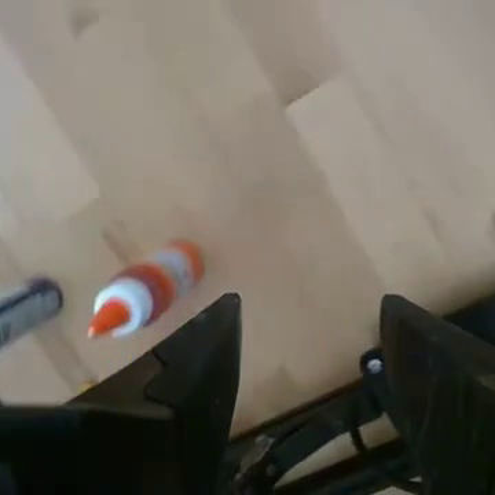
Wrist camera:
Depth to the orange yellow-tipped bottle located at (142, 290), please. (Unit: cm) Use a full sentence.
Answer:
The orange yellow-tipped bottle located at (142, 290) is at a depth of 23.3cm.
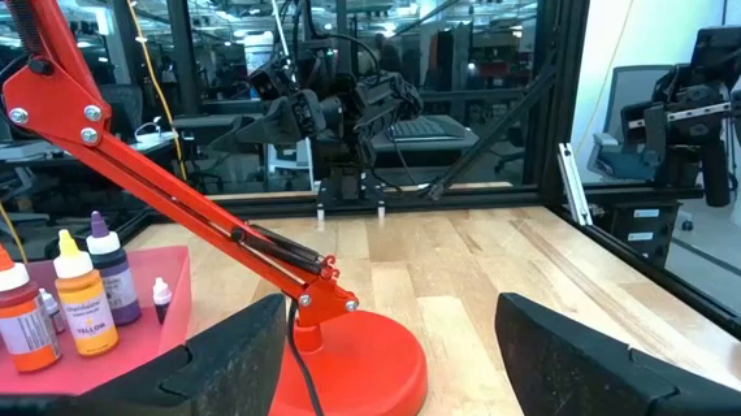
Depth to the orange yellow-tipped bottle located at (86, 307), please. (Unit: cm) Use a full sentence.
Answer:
The orange yellow-tipped bottle located at (86, 307) is at a depth of 36.2cm.
